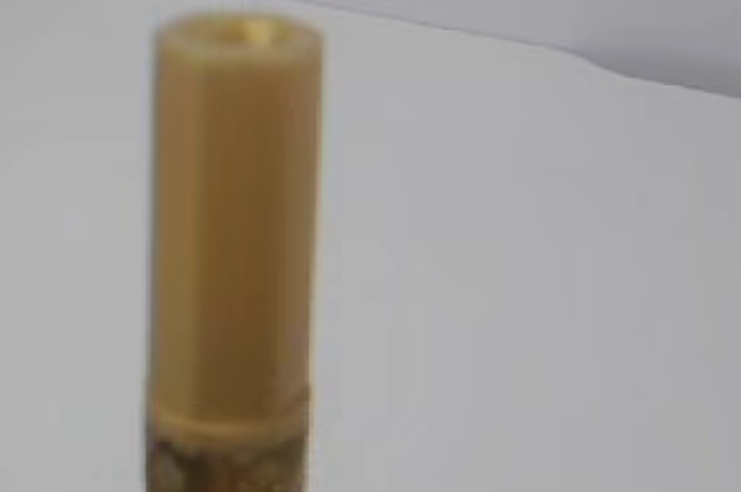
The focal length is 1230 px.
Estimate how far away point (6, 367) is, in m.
0.50
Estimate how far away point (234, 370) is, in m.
0.10
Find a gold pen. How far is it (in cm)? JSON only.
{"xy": [234, 74], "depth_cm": 8.5}
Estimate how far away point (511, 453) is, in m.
0.45
